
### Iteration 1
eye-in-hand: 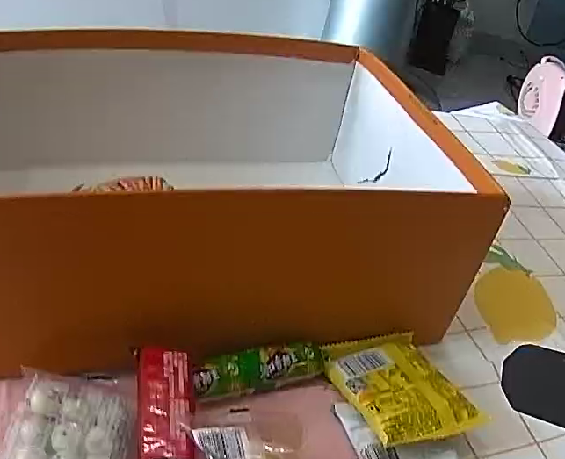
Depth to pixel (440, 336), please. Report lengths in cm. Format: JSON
{"value_cm": 41.5}

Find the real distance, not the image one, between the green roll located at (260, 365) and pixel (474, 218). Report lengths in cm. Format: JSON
{"value_cm": 14.4}

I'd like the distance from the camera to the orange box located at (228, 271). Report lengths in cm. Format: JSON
{"value_cm": 32.0}

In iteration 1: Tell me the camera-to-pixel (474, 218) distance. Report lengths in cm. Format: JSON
{"value_cm": 35.6}

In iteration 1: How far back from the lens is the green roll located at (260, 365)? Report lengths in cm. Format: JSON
{"value_cm": 34.2}


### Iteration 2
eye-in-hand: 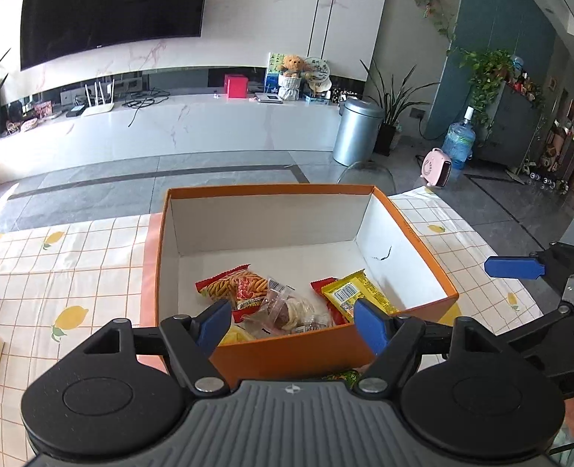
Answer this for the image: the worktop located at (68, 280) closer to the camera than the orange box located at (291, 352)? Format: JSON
{"value": false}

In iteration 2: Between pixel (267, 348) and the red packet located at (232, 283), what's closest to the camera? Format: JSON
{"value": "pixel (267, 348)"}

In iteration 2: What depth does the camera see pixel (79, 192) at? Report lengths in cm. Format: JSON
{"value_cm": 113.5}


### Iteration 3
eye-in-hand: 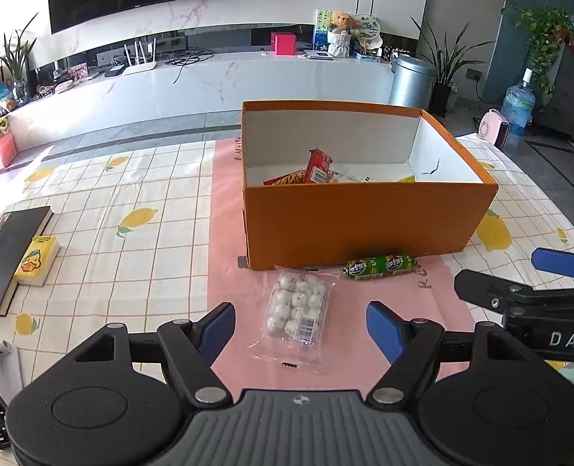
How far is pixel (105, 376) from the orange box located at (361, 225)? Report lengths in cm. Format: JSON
{"value_cm": 27.6}


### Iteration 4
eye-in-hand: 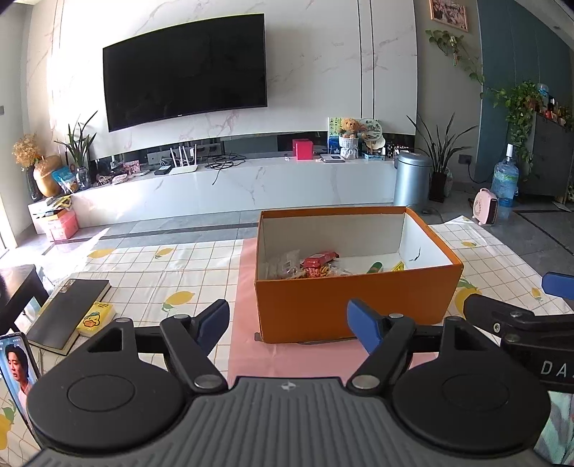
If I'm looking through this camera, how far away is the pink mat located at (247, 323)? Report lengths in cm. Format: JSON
{"value_cm": 40.4}

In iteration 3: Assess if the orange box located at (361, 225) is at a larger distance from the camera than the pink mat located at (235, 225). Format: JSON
{"value": false}

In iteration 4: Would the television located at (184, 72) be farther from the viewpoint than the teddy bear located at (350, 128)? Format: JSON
{"value": false}

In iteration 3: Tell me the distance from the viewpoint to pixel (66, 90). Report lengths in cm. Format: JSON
{"value_cm": 127.7}

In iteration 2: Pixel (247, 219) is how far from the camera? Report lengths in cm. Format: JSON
{"value_cm": 37.9}

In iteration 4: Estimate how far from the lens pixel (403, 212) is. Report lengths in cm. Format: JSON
{"value_cm": 50.6}

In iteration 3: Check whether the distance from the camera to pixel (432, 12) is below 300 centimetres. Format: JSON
{"value": true}

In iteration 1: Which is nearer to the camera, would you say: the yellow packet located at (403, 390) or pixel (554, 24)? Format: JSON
{"value": "yellow packet located at (403, 390)"}

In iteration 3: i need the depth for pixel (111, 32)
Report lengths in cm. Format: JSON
{"value_cm": 129.4}

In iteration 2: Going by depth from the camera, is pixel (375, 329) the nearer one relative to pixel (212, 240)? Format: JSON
{"value": true}

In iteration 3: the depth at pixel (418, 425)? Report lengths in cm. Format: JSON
{"value_cm": 4.9}

